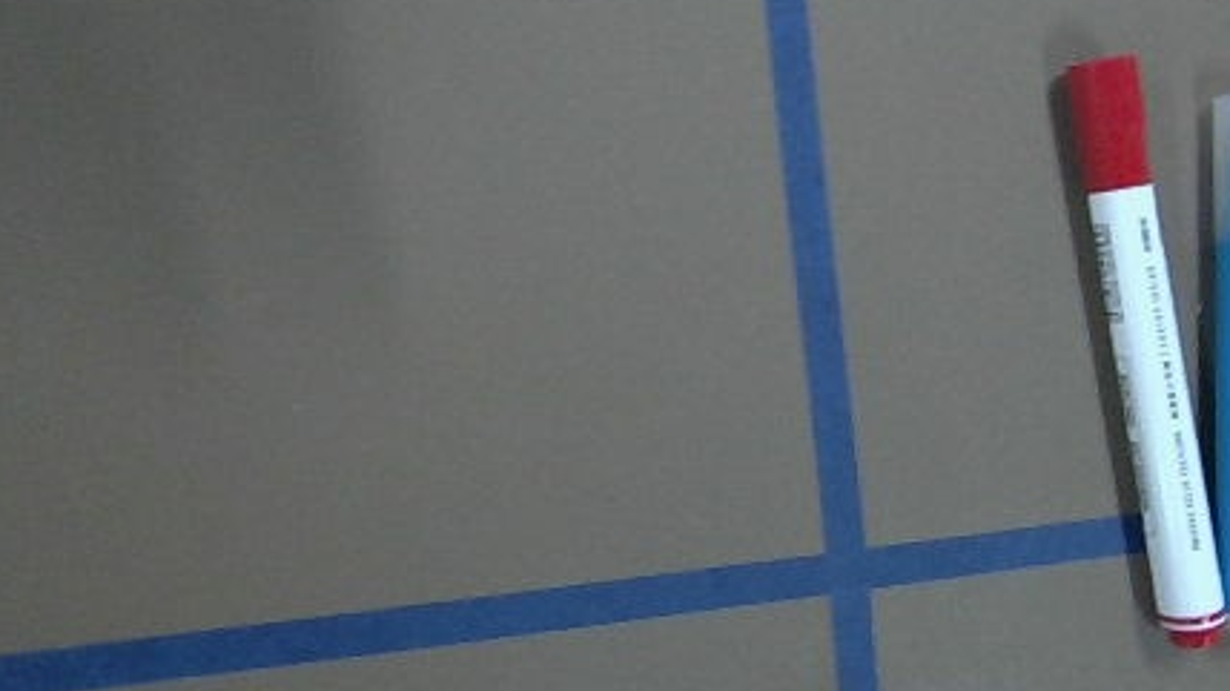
To pick up the red cap @ (1105, 87), how wide is it across?
1.7 cm

length the red cap @ (1105, 87) please
3.1 cm

how far away is the red cap @ (1105, 87) from the camera in this shot
31.1 cm

At what distance from the camera does the blue tape grid @ (850, 572) appear?
31.7 cm

